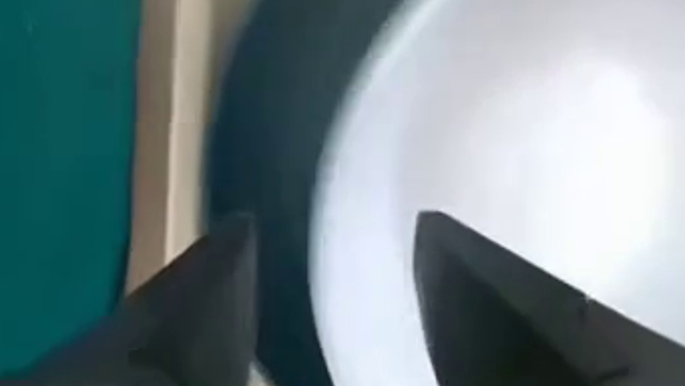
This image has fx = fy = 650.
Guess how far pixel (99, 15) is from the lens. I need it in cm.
17.3 centimeters
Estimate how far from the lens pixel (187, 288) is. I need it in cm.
7.1 centimeters
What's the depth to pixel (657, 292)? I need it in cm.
18.6 centimeters
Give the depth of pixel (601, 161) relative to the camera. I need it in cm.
18.2 centimeters
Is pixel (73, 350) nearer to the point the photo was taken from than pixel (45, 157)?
yes
